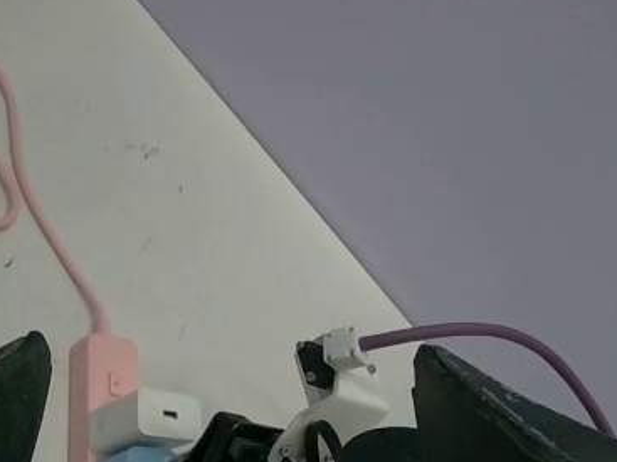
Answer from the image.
1. Is the white adapter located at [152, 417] too wide for the jaws at an opening of 68 millimetres? Reply YES or NO.
NO
2. Given the location of the pink socket strip located at [103, 373], what camera-frame translation (left/right, up/down, forward/back) would bring the white adapter located at [152, 417] to it? [mm]
left: 44, up: 20 and forward: 53
